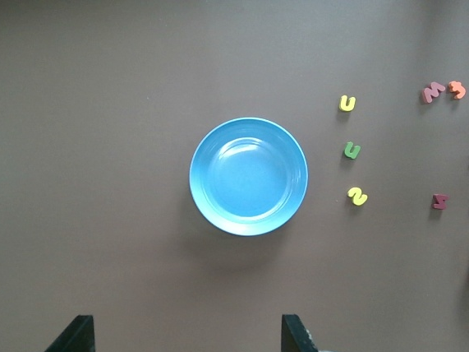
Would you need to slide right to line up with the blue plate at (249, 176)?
Yes.
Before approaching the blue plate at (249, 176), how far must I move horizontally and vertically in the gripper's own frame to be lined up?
Right: 7.9 centimetres, up: 7.0 centimetres.
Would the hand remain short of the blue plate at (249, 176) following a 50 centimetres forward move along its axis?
No.
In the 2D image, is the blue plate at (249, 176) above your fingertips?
Yes.
